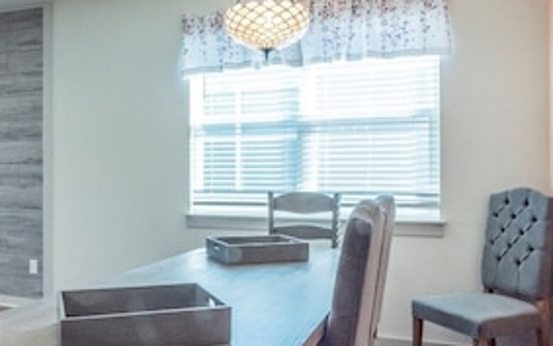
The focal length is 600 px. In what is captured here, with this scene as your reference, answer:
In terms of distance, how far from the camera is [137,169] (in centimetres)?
432

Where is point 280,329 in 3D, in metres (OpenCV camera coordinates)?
(0.00, 0.39, 1.46)

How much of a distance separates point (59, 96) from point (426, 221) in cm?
285

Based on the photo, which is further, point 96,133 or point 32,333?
point 96,133

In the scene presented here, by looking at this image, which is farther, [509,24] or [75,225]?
[75,225]

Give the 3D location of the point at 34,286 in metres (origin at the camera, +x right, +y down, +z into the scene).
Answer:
(-1.98, 0.93, 4.59)

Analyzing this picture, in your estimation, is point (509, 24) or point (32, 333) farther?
point (509, 24)

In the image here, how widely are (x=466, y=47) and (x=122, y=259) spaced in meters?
2.70

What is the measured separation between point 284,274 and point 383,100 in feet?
6.41

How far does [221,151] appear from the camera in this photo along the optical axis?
417cm

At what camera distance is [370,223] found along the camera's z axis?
4.96ft

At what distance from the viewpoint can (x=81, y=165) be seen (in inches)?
175

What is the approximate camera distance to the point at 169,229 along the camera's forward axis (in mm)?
4227

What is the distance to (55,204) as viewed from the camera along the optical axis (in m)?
4.52

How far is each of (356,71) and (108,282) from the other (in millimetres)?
2513

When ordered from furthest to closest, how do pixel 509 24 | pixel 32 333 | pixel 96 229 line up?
1. pixel 96 229
2. pixel 509 24
3. pixel 32 333

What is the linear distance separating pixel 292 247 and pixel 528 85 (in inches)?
76.0

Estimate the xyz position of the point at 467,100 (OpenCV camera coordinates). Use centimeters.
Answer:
(110, -41, 373)

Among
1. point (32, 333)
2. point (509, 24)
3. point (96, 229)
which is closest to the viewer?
point (32, 333)

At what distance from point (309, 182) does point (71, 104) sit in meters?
1.95

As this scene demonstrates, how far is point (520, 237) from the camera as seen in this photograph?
3363 millimetres

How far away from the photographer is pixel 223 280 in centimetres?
211

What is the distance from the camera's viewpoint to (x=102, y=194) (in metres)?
4.39
